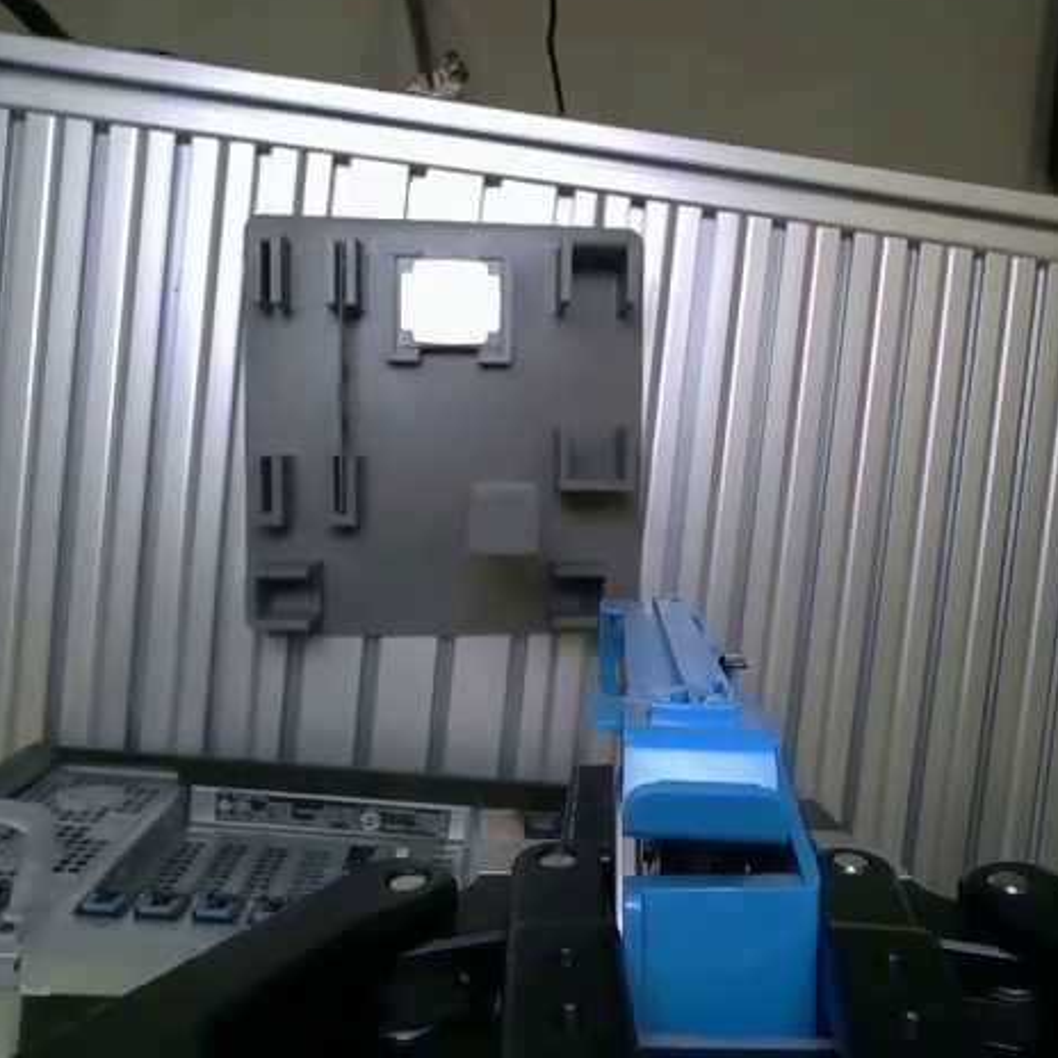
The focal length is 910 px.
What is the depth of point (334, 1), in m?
1.233
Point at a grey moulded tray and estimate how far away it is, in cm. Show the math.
Pixel: (443, 372)
Edges: (443, 224), (443, 635)
Span in the image = 635 - 224 = 411 px
Real span: about 21.5 cm
Distance from the camera = focal length * real span / span in the image = 910 * 21.5 / 411 = 47.6 cm
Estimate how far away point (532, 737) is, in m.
0.491
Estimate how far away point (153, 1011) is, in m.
0.081
